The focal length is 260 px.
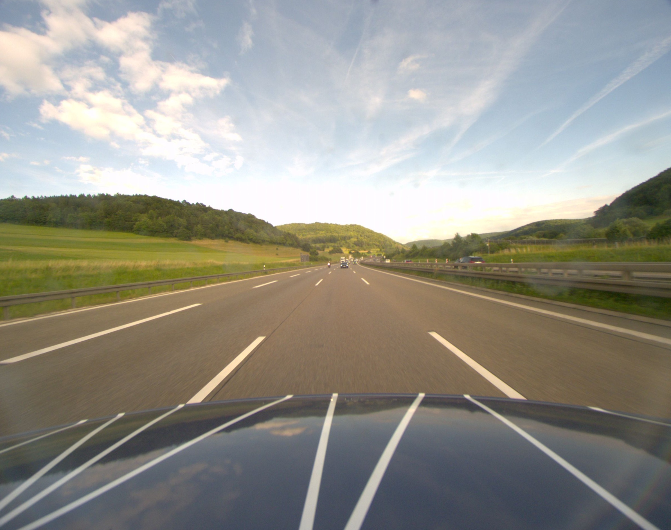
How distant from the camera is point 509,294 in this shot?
10.2m

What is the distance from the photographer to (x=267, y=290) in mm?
15303

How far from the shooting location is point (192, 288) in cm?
1814

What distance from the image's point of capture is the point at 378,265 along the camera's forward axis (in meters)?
52.2

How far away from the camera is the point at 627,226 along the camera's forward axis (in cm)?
5714

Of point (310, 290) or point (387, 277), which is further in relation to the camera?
point (387, 277)

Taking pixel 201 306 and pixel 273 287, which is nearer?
pixel 201 306

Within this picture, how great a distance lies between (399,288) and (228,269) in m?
30.7

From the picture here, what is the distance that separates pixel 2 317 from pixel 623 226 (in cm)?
9183

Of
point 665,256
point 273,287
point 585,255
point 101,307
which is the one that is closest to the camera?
point 101,307

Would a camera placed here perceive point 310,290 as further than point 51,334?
Yes

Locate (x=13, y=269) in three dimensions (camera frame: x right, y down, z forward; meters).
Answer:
(-27.26, 0.42, 21.66)

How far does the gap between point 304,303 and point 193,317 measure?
397 centimetres

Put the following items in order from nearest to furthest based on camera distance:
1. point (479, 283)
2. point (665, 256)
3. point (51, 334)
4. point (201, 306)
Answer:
1. point (51, 334)
2. point (201, 306)
3. point (479, 283)
4. point (665, 256)

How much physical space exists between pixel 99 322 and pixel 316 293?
837cm

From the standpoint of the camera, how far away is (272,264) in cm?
5955

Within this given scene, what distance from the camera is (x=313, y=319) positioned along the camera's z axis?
7.51m

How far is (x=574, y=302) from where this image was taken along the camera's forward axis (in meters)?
7.68

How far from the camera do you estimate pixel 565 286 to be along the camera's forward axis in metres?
8.01

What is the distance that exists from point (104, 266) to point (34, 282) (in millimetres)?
18177

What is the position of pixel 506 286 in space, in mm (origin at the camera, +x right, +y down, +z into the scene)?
(7276, 912, 10922)

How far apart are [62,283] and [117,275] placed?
548 cm

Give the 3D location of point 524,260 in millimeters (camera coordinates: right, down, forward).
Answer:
(28503, -722, 38607)
